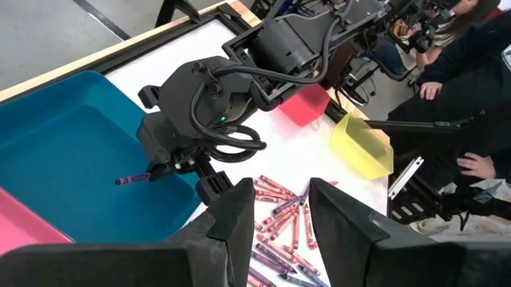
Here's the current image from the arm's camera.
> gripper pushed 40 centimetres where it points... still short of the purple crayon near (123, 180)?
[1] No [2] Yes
[1]
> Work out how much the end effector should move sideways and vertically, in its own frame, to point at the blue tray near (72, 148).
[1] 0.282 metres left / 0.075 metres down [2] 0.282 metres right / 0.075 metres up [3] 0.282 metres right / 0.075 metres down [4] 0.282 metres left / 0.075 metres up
[1]
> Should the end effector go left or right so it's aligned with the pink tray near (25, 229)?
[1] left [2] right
[1]
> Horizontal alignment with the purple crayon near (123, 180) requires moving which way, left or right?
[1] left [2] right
[1]
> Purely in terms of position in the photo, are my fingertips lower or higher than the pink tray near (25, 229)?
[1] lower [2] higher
[2]
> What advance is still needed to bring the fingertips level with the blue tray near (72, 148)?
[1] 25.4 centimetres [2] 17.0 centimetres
[1]
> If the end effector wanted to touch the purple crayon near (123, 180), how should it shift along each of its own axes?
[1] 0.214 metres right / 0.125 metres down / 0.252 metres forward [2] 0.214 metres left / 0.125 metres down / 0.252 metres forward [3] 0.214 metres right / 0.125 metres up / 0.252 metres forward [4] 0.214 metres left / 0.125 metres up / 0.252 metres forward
[2]
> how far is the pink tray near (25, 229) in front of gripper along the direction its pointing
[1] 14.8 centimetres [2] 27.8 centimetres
[1]
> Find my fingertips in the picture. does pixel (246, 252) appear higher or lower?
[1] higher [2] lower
[2]
